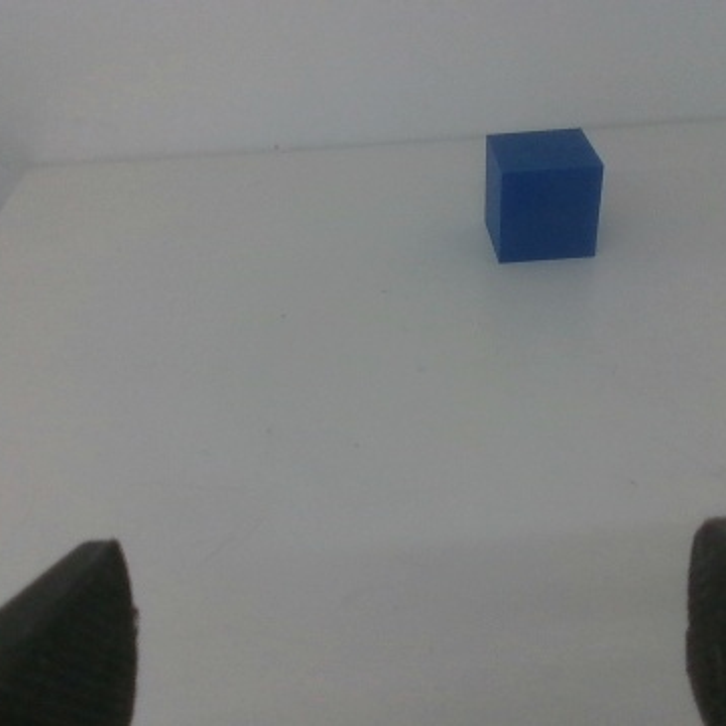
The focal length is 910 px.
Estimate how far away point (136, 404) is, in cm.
39.1
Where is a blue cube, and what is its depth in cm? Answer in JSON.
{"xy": [543, 162], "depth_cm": 44.2}
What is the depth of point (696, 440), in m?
0.353
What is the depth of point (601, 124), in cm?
61.6
